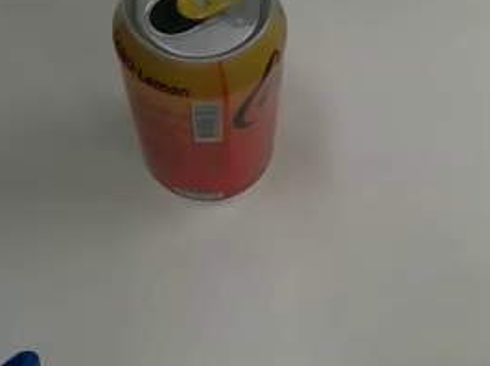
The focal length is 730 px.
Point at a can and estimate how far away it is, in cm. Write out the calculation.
Position in the image: (199, 50)
Edges: (120, 61), (279, 80)
Size in pixels = √((279 − 120)² + (80 − 61)²) = 160 px
Actual size ≈ 6.0 cm
Distance from the camera = focal length × actual size / size in pixels = 730 × 6.0 / 160 = 27.4 cm
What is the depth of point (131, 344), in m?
0.32
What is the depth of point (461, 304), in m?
0.35
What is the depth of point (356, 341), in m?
0.33
